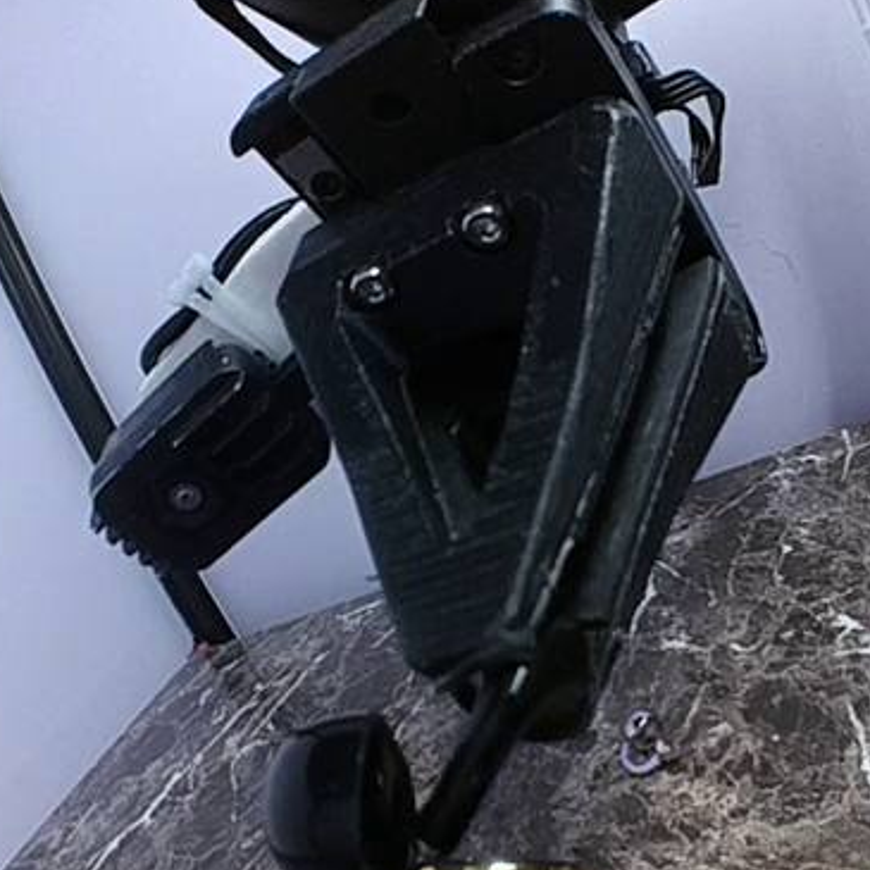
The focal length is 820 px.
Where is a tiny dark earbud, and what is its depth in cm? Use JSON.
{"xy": [337, 787], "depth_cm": 8.0}
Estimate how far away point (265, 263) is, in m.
0.164
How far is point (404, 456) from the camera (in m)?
0.108
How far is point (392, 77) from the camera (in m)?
0.110
